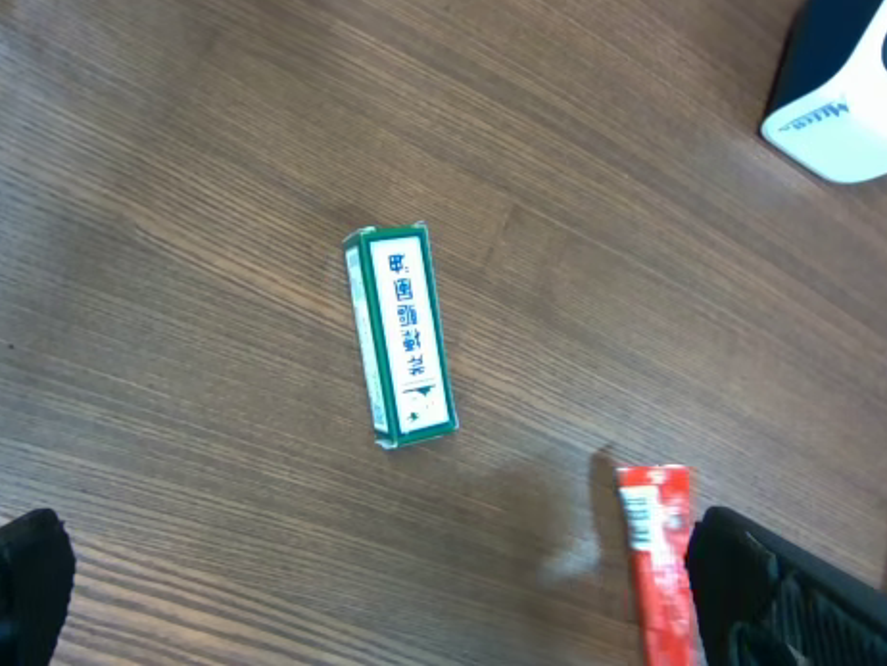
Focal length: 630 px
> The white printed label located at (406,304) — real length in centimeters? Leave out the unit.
8.4
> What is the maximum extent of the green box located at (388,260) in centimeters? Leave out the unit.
9.3
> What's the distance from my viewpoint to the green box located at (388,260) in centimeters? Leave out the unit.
27.0
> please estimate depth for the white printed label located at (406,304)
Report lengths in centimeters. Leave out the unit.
27.2
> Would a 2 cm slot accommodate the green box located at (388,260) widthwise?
Nope.
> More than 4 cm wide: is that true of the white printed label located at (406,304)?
Nope.
